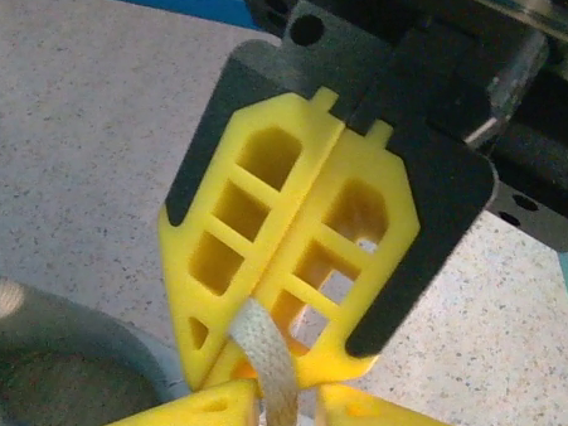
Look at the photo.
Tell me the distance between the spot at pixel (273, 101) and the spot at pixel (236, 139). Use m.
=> 0.010m
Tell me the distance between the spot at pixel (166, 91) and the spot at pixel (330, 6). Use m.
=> 0.395m
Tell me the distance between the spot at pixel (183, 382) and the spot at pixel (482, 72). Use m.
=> 0.160m
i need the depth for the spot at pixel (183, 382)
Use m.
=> The camera is 0.190m from the spot at pixel (183, 382).
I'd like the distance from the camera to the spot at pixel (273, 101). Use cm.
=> It's about 8.8cm away.
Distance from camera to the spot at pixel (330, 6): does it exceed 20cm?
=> No.
